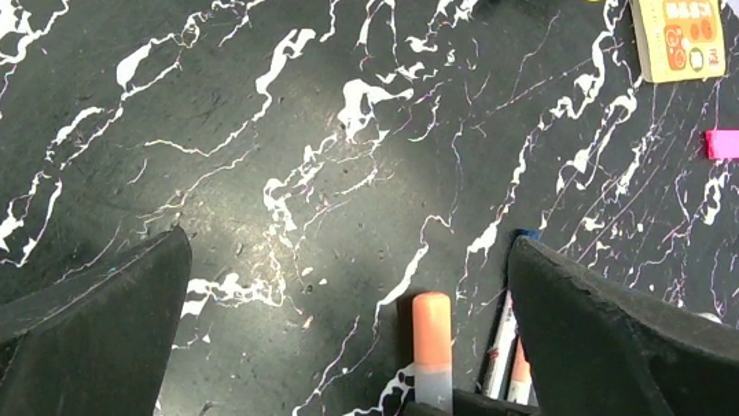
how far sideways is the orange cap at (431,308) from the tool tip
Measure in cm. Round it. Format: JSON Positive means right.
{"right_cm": 5}
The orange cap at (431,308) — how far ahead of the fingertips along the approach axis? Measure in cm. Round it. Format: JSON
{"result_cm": 7}
